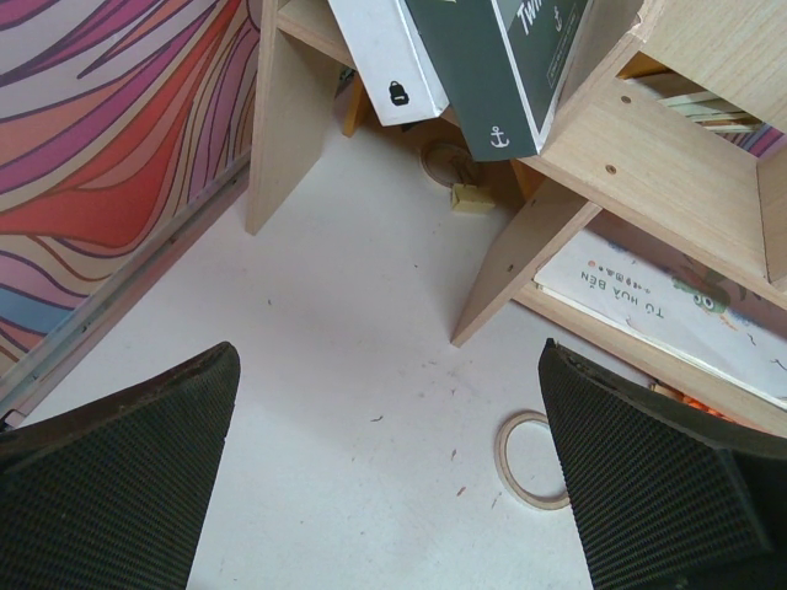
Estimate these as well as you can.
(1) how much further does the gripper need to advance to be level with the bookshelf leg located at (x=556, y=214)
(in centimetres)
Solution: 20.8 cm
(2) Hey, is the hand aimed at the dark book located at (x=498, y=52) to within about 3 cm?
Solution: no
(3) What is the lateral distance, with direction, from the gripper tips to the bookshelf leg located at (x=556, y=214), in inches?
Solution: 5.1 in to the right
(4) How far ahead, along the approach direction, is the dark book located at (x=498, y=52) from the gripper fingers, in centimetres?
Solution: 15.2 cm
